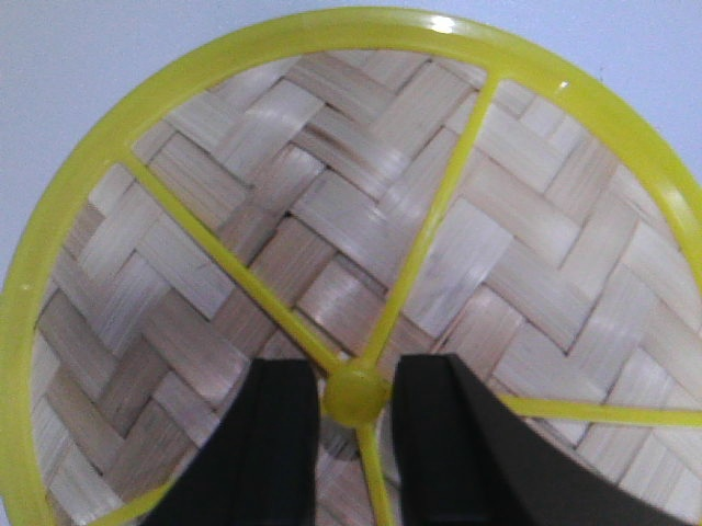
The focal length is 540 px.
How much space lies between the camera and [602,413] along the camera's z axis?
132 millimetres

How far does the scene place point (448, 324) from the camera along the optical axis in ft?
0.433

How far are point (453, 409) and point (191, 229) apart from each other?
8.2cm

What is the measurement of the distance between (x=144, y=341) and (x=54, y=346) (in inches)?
1.19

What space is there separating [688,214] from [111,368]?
0.162 metres

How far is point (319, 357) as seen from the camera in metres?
0.129

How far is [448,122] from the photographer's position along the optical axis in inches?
5.83

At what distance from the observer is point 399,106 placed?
0.149 metres

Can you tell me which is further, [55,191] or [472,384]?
[55,191]

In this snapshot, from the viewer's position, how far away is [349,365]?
5.02 inches

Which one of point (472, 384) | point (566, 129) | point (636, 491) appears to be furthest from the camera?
point (566, 129)

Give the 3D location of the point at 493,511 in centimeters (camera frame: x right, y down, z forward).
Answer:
(2.0, 3.6, 7.6)

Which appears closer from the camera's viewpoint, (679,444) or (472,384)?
(472,384)

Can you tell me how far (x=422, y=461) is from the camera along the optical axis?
8.6 cm

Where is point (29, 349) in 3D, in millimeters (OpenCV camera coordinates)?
(-89, 27, 152)

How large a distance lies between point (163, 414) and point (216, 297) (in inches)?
1.22

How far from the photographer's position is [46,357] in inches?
5.87

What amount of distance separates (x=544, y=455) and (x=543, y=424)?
0.056 metres

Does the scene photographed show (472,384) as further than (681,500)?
No

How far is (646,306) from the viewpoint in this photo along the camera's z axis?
14.2cm

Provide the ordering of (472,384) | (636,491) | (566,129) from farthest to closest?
(566,129)
(636,491)
(472,384)

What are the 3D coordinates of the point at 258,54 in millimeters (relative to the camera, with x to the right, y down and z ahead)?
(-26, -57, 157)

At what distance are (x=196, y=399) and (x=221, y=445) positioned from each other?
2.00 inches
